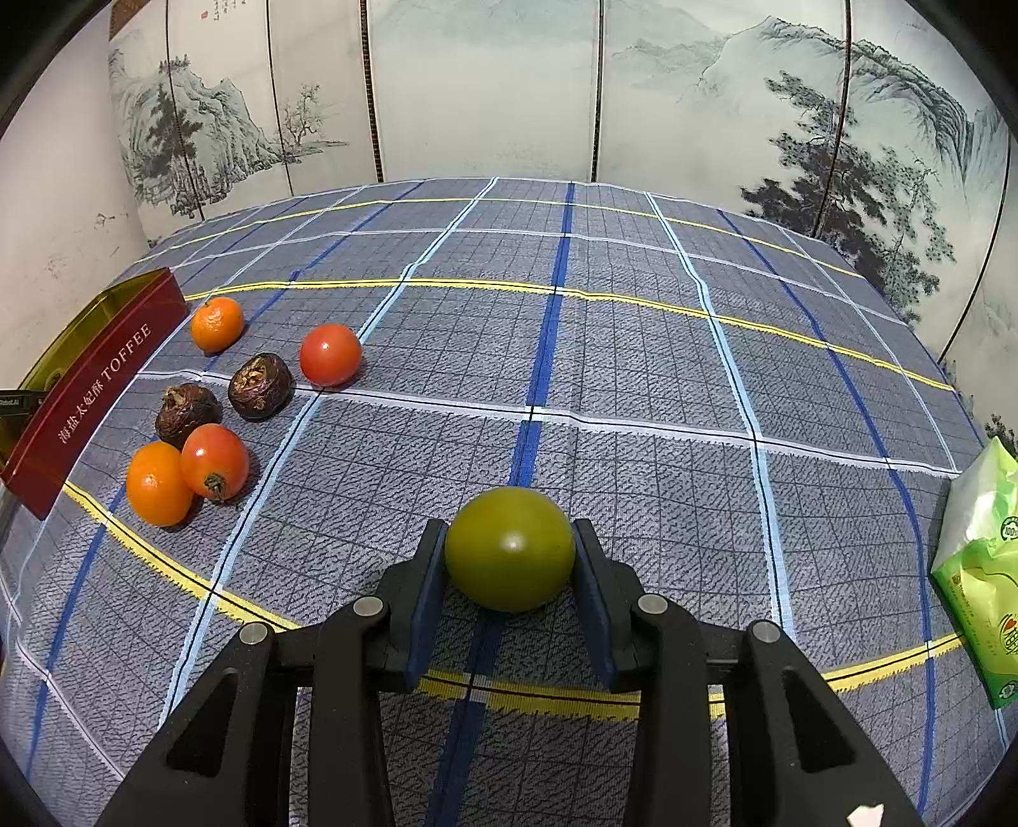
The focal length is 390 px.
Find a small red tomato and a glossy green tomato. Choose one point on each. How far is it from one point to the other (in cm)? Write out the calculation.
Small red tomato: at (330, 351), depth ≈ 16.5 cm
Glossy green tomato: at (510, 549), depth ≈ 9.3 cm
Gap across the image ≈ 10.5 cm
Depth gap = 16.5 - 9.3 = 7.2 cm
Distance = sqrt(gap across the image^2 + depth gap^2) = sqrt(10.5^2 + 7.2^2) = 12.7 cm
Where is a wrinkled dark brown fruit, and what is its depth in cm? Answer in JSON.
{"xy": [263, 383], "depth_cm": 16.1}
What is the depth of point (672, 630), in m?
0.066
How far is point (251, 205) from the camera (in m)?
1.001
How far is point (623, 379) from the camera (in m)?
0.181
